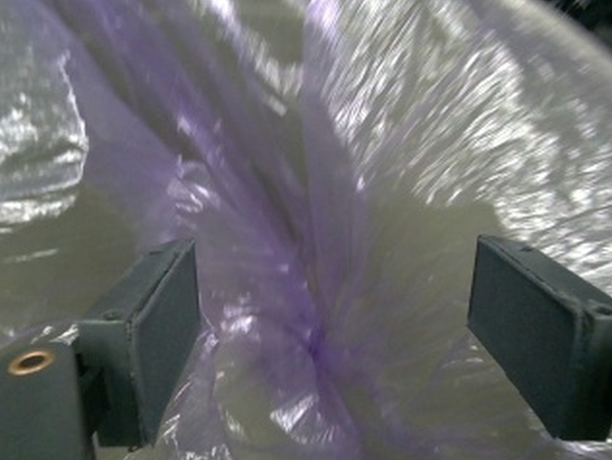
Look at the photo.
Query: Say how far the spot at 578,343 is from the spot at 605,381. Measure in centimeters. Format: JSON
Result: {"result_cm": 0.7}
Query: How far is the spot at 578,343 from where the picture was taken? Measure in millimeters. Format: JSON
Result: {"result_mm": 68}
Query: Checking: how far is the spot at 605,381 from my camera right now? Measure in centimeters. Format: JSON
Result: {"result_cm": 6.8}
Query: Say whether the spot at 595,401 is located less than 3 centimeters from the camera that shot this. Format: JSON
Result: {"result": false}
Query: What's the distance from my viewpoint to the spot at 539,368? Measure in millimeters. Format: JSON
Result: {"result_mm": 77}
